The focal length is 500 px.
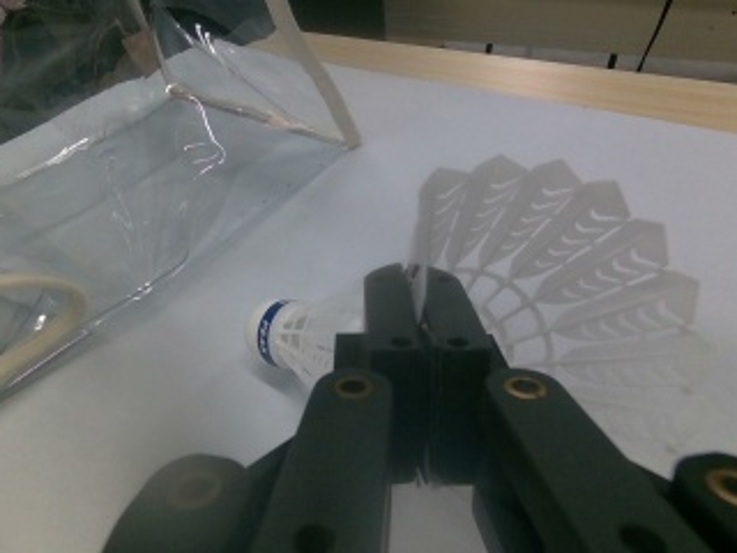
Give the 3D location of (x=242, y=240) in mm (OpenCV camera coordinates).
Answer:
(-65, -18, 259)

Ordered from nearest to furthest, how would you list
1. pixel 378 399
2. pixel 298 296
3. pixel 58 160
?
1. pixel 378 399
2. pixel 298 296
3. pixel 58 160

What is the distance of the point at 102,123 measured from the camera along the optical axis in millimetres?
393

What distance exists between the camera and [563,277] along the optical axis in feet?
0.51

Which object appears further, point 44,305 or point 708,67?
point 708,67

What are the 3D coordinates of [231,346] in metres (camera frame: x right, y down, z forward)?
(-0.057, 0.029, 0.209)

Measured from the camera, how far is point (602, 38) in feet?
4.26

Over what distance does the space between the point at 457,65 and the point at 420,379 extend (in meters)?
0.39

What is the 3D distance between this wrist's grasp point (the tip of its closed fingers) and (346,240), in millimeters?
137

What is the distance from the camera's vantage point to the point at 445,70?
41.5 centimetres

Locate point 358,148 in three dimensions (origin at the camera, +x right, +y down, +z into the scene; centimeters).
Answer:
(-0.6, -7.9, 30.8)

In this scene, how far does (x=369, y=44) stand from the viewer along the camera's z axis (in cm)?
48.4

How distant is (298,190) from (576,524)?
25.4 cm

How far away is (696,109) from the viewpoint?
0.32 m

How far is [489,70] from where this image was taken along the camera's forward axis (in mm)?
403

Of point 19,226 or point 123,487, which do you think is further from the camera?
point 19,226

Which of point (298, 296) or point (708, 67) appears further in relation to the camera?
point (708, 67)

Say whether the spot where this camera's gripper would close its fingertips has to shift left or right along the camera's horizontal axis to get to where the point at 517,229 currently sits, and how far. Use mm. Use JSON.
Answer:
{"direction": "right", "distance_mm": 39}

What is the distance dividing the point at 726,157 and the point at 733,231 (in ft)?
0.18

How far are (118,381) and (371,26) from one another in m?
1.14

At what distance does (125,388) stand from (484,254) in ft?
0.50

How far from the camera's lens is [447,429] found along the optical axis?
82 millimetres

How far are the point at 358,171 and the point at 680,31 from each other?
50.52 inches

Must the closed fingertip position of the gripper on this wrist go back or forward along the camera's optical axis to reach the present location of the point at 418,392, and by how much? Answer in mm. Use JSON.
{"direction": "back", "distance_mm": 29}

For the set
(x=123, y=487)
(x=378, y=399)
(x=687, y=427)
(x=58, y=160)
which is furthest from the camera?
(x=58, y=160)

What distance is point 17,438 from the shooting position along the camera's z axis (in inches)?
7.53

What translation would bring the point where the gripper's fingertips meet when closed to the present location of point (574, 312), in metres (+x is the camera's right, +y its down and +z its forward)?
(0.056, 0.005, 0.041)
